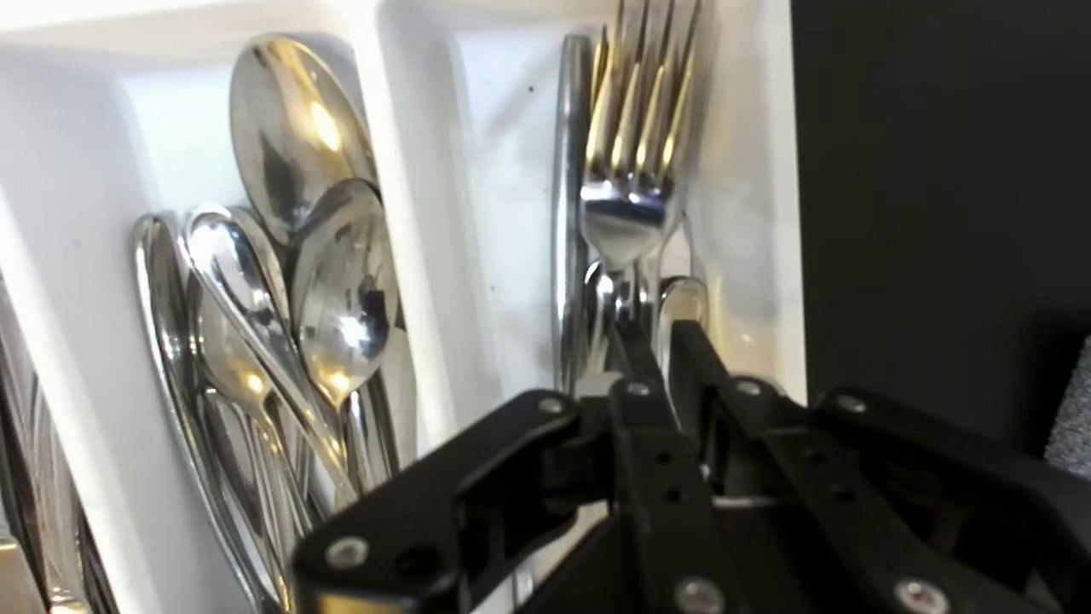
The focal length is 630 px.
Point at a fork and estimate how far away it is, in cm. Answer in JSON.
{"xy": [642, 79], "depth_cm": 17.9}
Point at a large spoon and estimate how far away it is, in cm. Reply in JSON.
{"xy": [222, 248], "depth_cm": 18.5}
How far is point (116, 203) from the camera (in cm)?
18.2
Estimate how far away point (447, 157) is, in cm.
19.0
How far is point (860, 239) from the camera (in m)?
0.209
